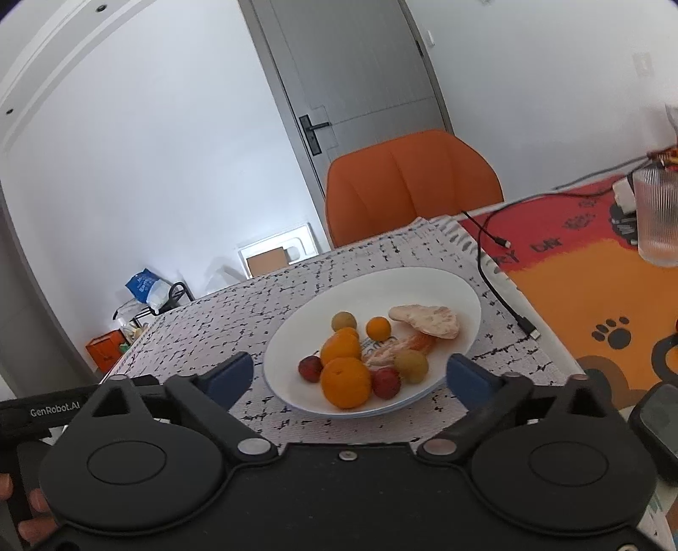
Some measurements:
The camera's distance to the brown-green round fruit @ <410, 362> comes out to 23.5 cm.
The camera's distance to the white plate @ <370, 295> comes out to 35.8 cm.
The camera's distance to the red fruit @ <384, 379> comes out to 23.1 cm.
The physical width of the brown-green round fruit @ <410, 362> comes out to 2.7 cm.
